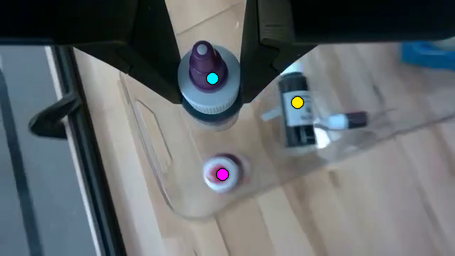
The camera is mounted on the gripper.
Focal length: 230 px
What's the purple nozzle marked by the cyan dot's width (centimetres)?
1.4

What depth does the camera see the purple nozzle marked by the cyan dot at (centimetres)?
8.7

